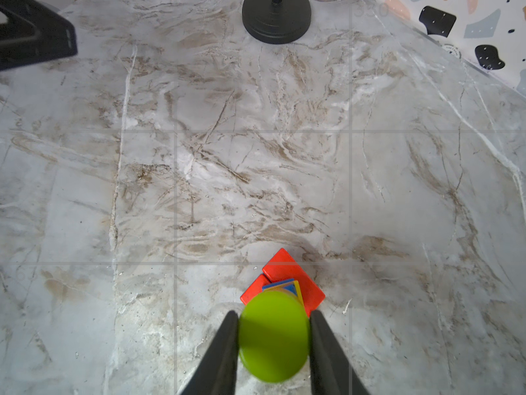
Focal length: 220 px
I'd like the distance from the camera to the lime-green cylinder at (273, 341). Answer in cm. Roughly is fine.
8 centimetres
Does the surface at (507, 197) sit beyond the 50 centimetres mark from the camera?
no
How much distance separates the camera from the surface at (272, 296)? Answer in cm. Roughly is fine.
9 centimetres
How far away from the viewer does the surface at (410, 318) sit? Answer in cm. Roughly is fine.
24 centimetres
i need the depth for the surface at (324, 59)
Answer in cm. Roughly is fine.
34 centimetres
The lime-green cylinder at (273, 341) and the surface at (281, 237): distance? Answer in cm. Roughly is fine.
19 centimetres
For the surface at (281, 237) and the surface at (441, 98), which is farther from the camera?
the surface at (441, 98)
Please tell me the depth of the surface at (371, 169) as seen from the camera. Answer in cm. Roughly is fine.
29 centimetres
